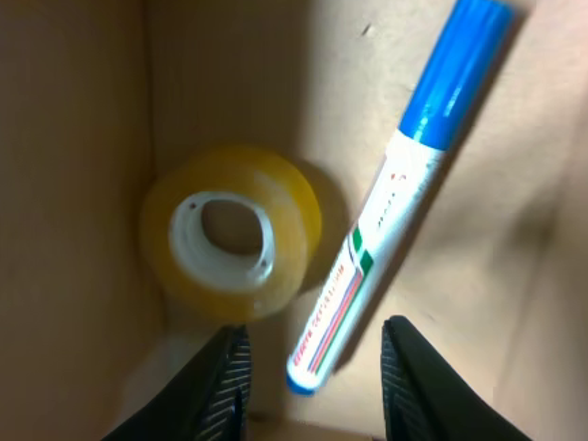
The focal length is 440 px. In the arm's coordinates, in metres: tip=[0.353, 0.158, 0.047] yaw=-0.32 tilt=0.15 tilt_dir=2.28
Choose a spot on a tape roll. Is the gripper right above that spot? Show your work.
Tape roll: pixel (239, 286)
Going straight down, the gripper lands at: (336, 249)
Offset right in the picture ≈ -0.033 m
Offset up in the picture ≈ -0.017 m
Picture right, in the arm's axes = (cos(yaw), sin(yaw)) = (cos(-0.32), sin(-0.32)) = (0.949, -0.315)
Picture up, in the arm's axes = (-sin(yaw), cos(yaw)) = (0.315, 0.949)
Move = offset right · picture right + offset up · picture up = -0.033 · (0.949, -0.315) + (-0.017) · (0.315, 0.949) = (-0.037, -0.006) m
Target = tip + move = (0.353, 0.158) + (-0.037, -0.006) = (0.316, 0.152) m
Distance to move = √((-0.037)² + (-0.006)²) = 0.037 m
Lined up (within 0.02 m)? 0.037 ≥ 0.02, so no
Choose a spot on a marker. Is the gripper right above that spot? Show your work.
Marker: pixel (480, 19)
Going straight down, the gripper lands at: (336, 249)
Offset right in the picture ≈ 0.034 m
Offset up in the picture ≈ 0.068 m
Picture right, in the arm's axes = (cos(yaw), sin(yaw)) = (cos(-0.32), sin(-0.32)) = (0.949, -0.315)
Picture up, in the arm's axes = (-sin(yaw), cos(yaw)) = (0.315, 0.949)
Move = offset right · picture right + offset up · picture up = 0.034 · (0.949, -0.315) + 0.068 · (0.315, 0.949) = (0.054, 0.054) m
Target = tip + move = (0.353, 0.158) + (0.054, 0.054) = (0.407, 0.212) m
Distance to move = √(0.054² + 0.054²) = 0.076 m
Lined up (within 0.02 m)? 0.076 ≥ 0.02, so no
